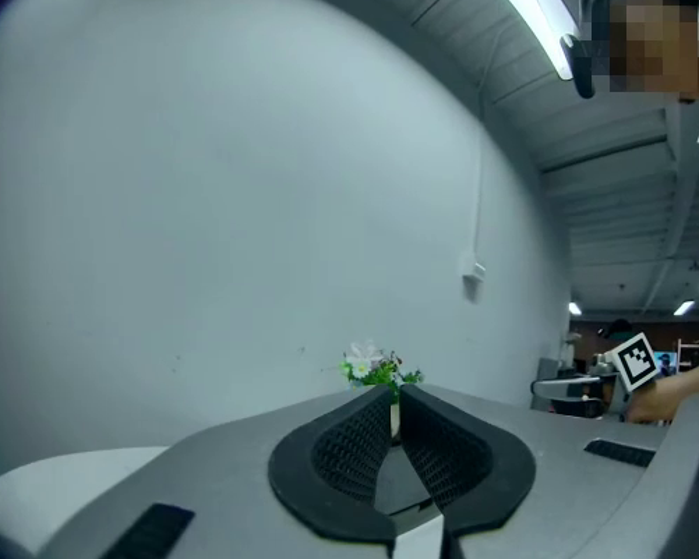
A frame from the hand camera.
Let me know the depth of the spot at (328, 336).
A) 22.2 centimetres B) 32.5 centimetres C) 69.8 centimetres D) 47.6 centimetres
D

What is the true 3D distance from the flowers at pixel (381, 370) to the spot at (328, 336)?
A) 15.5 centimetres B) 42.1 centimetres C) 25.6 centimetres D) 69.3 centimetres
A

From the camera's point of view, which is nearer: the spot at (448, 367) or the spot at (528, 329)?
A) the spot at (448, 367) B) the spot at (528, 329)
A

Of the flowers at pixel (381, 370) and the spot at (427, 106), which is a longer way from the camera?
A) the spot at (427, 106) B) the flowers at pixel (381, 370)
A

